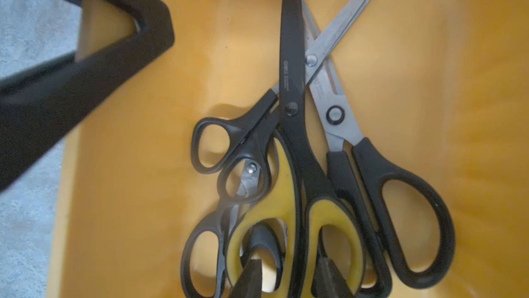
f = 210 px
(1) if the hand moves 2.4 cm straight ahead, does it still fall short of the slim black-handled steel scissors at (253, 149)
(a) Yes
(b) No
Solution: (a)
(2) Determine the lateral and vertical displacement of the end effector required to align it with the slim black-handled steel scissors at (253, 149) in the gripper's own frame.
(a) left by 2 cm, up by 3 cm
(b) right by 2 cm, up by 3 cm
(c) right by 2 cm, down by 3 cm
(d) left by 2 cm, down by 3 cm
Solution: (a)
